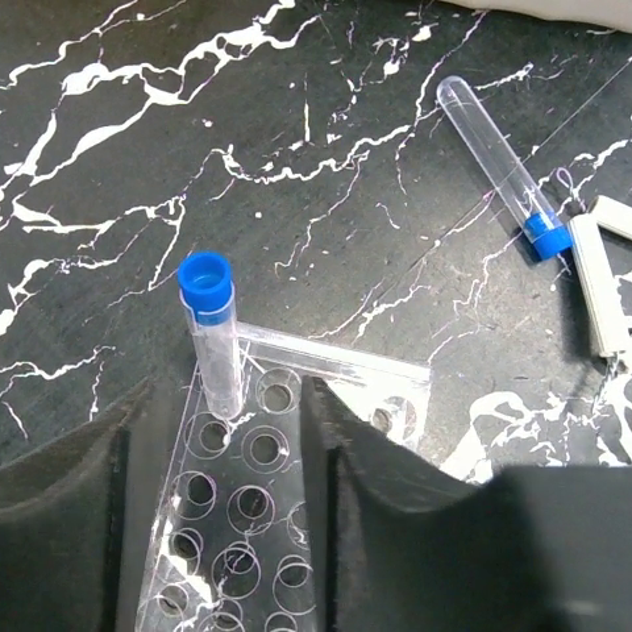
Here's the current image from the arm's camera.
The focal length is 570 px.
**Does dragging the blue cap at <207, 269> rightward take it away from the middle of the image?**
no

**If a push sent the blue cap at <207, 269> sliding away from the small blue-capped tube at <520, 194>, which direction would it head from the camera's viewpoint, right or left?**
left

